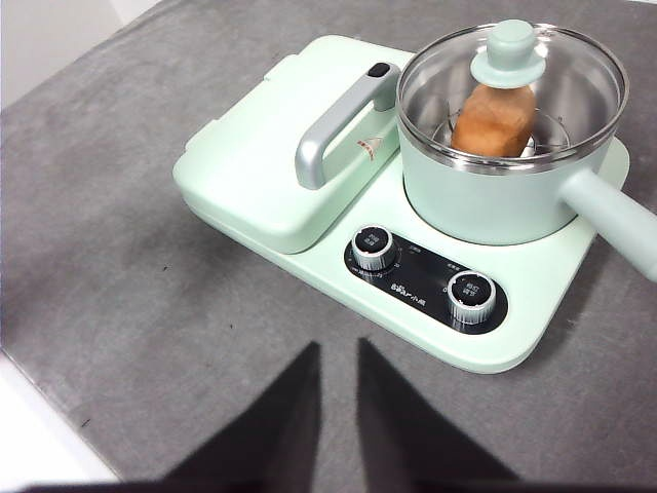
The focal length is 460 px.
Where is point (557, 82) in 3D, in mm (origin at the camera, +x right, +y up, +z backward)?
(169, 124, -355)

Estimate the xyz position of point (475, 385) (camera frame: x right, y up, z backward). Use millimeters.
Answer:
(108, -109, -360)

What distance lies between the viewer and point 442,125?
39.0cm

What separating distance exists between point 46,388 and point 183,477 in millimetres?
447

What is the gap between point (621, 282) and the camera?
1.270 ft

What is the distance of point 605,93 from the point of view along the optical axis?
326mm

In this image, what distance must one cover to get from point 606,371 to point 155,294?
407 mm

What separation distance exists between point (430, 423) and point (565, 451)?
302mm

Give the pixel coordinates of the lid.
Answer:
(512, 86)

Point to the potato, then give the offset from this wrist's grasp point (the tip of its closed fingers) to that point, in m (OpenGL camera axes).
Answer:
(495, 118), offset (0.113, 0.121, -0.210)

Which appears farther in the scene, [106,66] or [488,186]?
[106,66]

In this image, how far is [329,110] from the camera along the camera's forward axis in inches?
15.36

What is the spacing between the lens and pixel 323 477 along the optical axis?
0.342 metres

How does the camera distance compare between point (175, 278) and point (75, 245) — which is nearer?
point (175, 278)

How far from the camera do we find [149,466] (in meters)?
0.370

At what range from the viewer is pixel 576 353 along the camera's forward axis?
0.360m

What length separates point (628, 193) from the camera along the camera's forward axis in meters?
0.436

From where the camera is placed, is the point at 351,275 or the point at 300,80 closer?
the point at 351,275

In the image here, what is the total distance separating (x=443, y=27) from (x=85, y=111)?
21.40 inches
